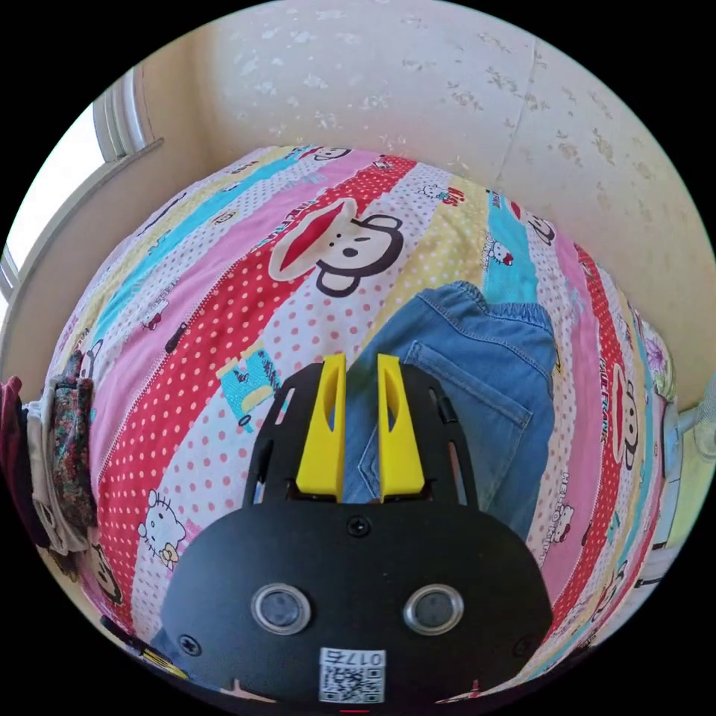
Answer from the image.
| sensor-to-spot at pixel (315, 474) distance | 6.2 cm |
| the spot at pixel (227, 374) depth from viewpoint | 16.7 cm |
| closer to viewer the spot at pixel (529, 259) vs the spot at pixel (181, 460) | The spot at pixel (181, 460) |
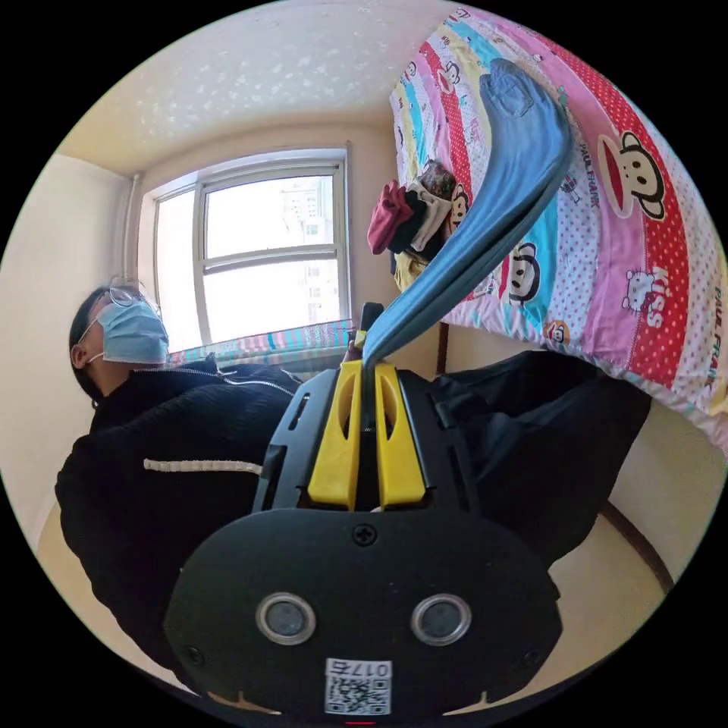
| sensor-to-spot at pixel (274, 300) distance | 148.6 cm |
| the spot at pixel (287, 253) depth from viewpoint | 137.9 cm |
